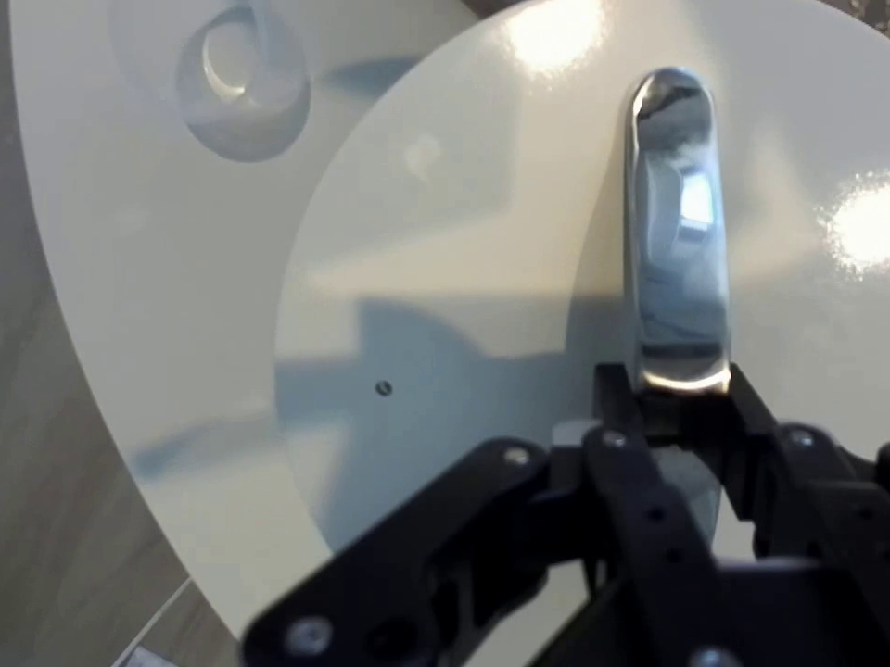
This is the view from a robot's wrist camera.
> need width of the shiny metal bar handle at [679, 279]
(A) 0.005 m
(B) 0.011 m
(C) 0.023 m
C
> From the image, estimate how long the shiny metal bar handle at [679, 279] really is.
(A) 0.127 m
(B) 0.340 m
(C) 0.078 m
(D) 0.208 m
C
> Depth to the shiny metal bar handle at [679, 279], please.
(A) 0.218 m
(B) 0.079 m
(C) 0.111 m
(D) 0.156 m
D
